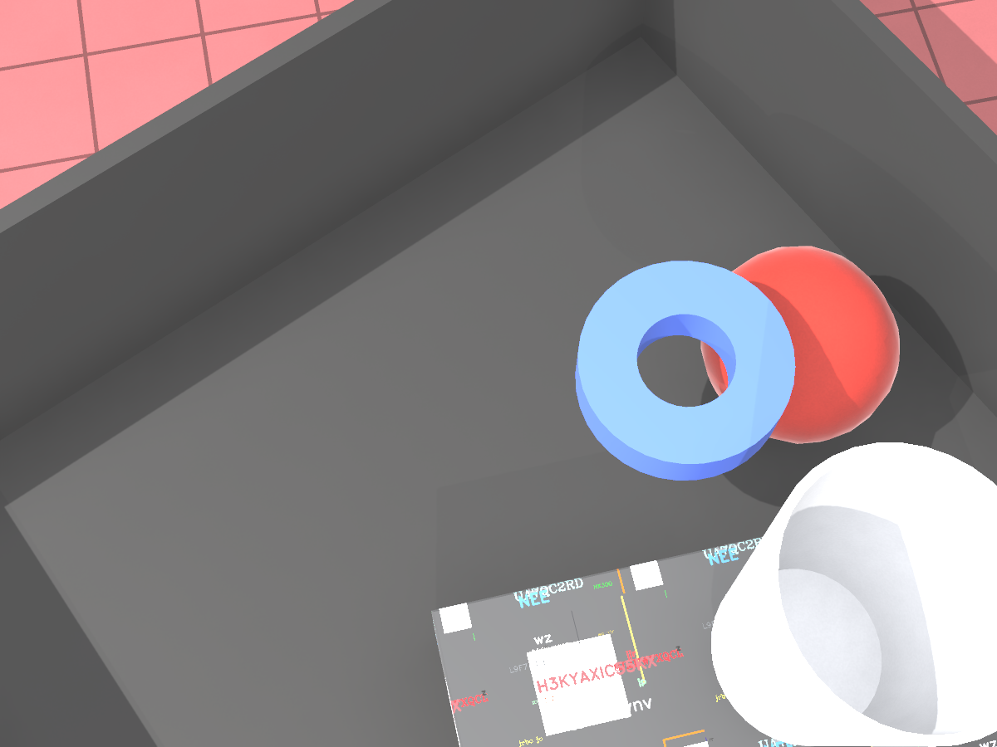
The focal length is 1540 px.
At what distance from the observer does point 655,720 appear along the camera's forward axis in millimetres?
497

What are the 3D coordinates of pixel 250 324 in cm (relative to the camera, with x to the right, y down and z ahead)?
(-9.6, -1.9, 59.6)

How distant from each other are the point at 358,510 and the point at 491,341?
0.275 feet

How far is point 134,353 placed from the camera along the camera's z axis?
589 millimetres

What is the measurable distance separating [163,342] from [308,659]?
13.8 centimetres

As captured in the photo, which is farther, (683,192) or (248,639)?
(683,192)

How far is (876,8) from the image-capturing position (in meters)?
0.66

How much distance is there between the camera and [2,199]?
2.041 ft

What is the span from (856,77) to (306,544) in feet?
0.83

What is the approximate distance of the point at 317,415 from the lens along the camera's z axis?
0.58 meters

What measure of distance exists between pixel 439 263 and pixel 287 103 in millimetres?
108

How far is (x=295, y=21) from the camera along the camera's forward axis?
2.153ft

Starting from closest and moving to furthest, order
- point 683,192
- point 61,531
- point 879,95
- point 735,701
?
point 735,701 → point 879,95 → point 61,531 → point 683,192

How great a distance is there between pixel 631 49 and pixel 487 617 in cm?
26.2

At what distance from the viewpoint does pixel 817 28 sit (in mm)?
530

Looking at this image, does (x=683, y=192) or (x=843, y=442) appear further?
(x=683, y=192)

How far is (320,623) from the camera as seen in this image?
1.800ft

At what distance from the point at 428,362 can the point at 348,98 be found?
106 mm

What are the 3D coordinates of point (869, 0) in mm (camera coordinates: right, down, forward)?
(158, -159, 658)

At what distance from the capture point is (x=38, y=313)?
52.7 cm

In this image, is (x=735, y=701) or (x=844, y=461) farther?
(x=735, y=701)

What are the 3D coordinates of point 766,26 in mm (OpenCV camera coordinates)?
(97, -125, 557)

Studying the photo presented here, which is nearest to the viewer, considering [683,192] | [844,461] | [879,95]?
[844,461]
